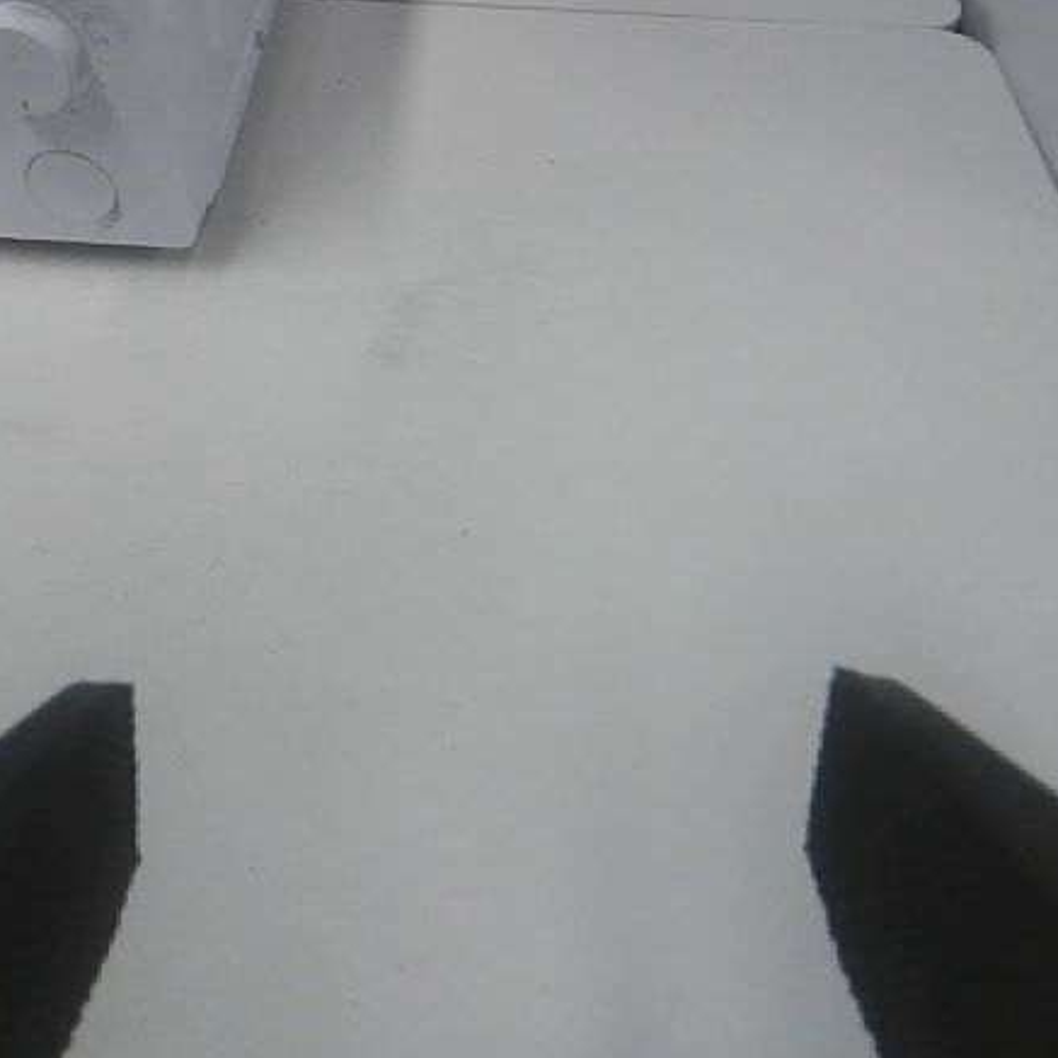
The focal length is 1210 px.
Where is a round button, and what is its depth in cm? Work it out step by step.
Location: (27, 52)
Opposite edges: (2, 98), (57, 16)
Span in pixels = √((57 - 2)² + (98 - 16)²) = 99 px
Real span ≈ 3.7 cm
Distance = focal length · real span / span in pixels = 1210 · 3.7 / 99 = 45.2 cm
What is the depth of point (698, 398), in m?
0.49
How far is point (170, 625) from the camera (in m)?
0.41
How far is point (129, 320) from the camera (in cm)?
51.1
